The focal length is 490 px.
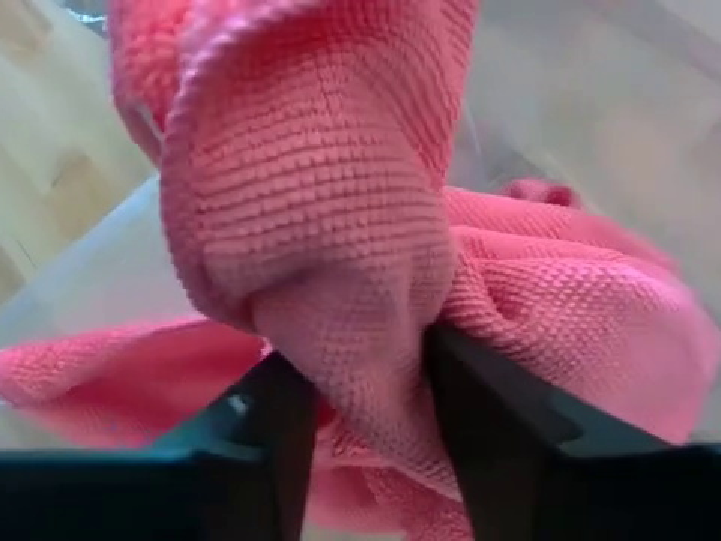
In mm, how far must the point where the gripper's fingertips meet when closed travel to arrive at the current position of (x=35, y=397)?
104

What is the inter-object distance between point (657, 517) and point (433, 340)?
0.060 m

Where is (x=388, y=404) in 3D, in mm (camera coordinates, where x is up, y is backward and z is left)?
(-26, -95, -5)

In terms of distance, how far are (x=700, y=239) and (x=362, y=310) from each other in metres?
0.222

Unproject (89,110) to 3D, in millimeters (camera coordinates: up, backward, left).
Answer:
(109, -324, 185)

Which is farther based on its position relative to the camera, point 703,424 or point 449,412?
point 703,424

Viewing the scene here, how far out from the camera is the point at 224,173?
7.6 centimetres

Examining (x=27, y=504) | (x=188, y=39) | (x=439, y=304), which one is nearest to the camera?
(x=27, y=504)

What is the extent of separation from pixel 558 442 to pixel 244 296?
52 millimetres

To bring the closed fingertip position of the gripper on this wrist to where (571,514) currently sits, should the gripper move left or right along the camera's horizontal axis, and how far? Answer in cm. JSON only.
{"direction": "right", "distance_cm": 1.8}

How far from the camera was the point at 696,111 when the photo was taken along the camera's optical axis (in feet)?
0.793

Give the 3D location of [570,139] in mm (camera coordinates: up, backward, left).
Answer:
(67, -253, -107)

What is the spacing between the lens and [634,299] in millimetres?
106

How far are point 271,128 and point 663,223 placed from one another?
22.8cm

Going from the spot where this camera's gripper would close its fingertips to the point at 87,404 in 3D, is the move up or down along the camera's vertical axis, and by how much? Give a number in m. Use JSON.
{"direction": "down", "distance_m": 0.022}

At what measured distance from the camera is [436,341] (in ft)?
0.330

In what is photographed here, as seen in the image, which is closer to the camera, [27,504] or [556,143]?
[27,504]

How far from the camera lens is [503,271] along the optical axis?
10.8 cm

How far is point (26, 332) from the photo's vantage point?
1.028ft

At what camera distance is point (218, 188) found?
7.6cm

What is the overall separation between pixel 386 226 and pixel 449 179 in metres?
0.194

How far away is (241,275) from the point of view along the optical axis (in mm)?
78

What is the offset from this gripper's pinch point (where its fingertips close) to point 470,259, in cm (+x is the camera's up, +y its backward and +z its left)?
(2.1, -0.2, -1.9)

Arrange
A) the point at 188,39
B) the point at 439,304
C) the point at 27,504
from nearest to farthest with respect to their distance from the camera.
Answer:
the point at 27,504
the point at 188,39
the point at 439,304

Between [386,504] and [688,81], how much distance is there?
24.5cm

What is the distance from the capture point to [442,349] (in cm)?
9.6

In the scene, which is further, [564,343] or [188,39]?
[564,343]
